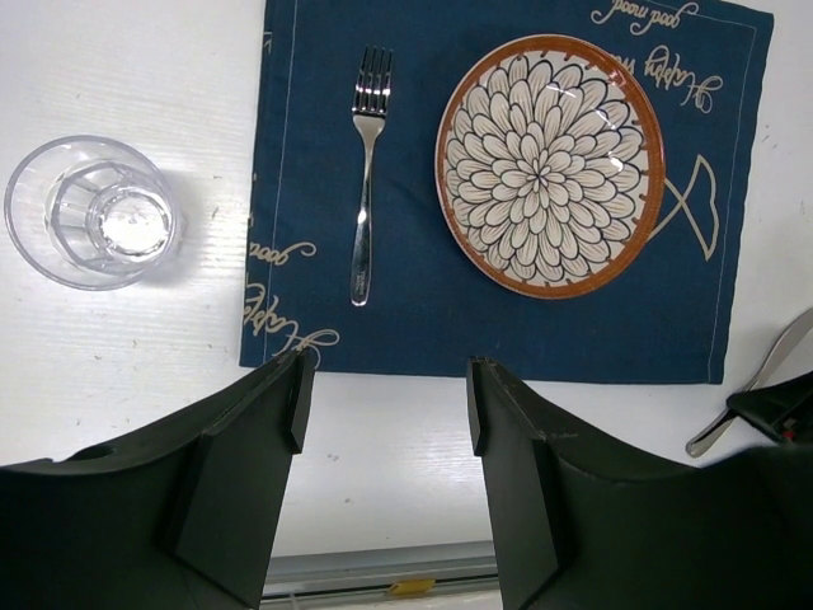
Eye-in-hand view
Would the brown-rimmed patterned plate at pixel [549, 153] appear on the left or right if this photo were shown mirrored?
A) left B) right

A

In a left-to-right mirrored copy of this picture, which half holds the part of the placemat at pixel [653, 327]: right or left?
A) left B) right

A

